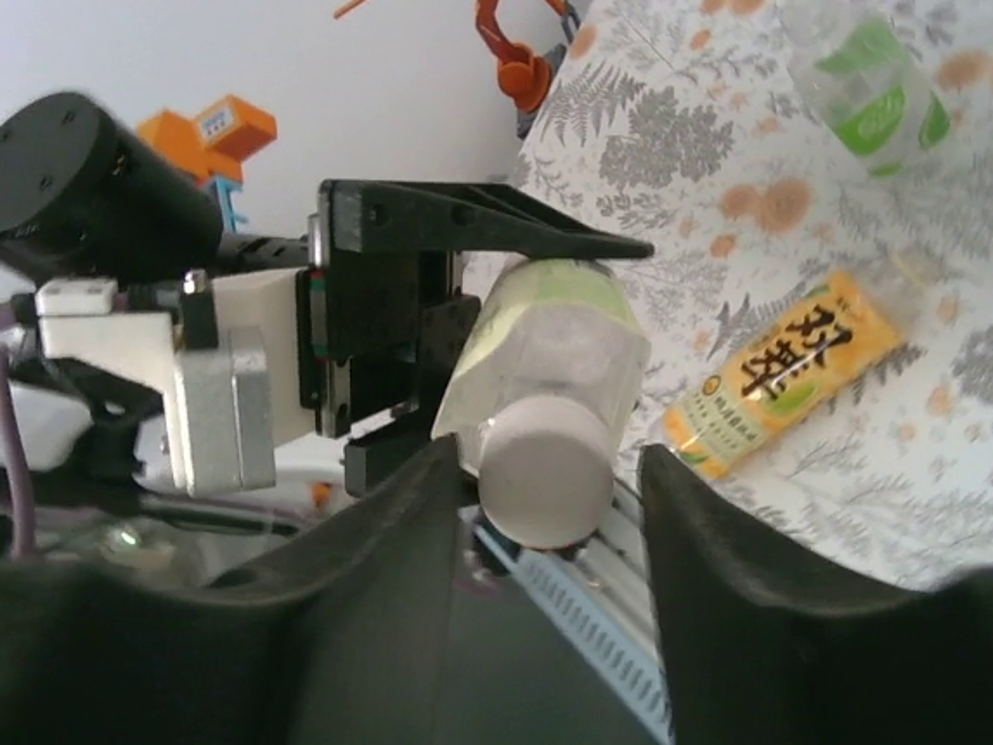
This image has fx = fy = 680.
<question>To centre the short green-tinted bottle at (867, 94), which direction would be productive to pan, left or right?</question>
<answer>right</answer>
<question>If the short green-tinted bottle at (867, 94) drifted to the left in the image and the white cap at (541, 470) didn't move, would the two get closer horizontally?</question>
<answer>yes</answer>
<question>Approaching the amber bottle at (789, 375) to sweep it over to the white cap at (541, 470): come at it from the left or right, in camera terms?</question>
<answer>right</answer>
